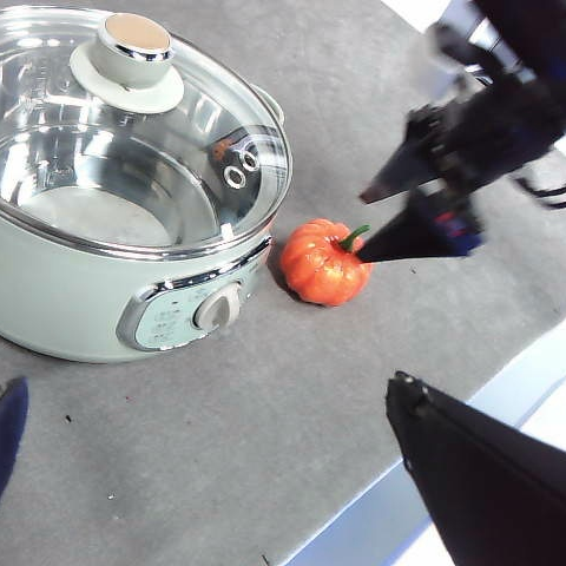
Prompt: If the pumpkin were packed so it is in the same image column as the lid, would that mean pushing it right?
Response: No.

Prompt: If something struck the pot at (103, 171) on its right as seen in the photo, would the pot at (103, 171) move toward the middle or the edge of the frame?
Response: The edge.

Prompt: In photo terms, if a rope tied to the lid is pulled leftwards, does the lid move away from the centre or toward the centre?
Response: Away from the centre.

